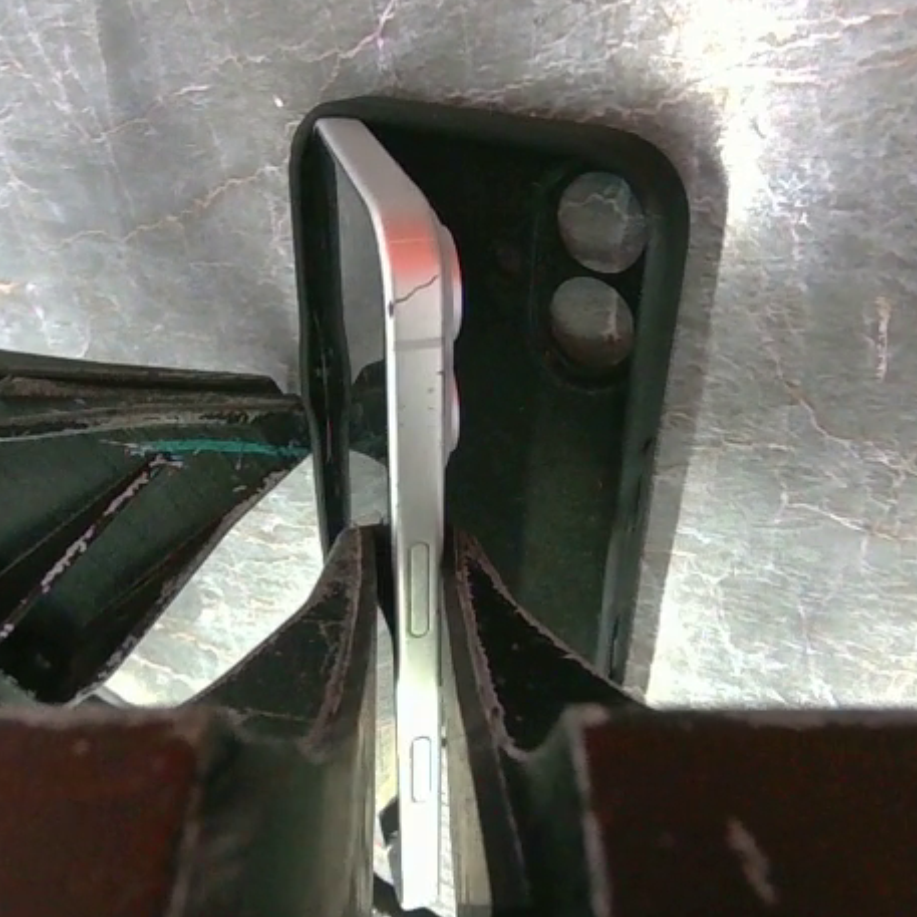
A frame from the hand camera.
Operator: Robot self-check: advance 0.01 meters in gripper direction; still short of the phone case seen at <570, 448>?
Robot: Yes
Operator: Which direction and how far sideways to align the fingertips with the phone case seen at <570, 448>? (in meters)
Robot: For the fingers to line up with the phone case seen at <570, 448>, the hand should shift 0.030 meters to the right.
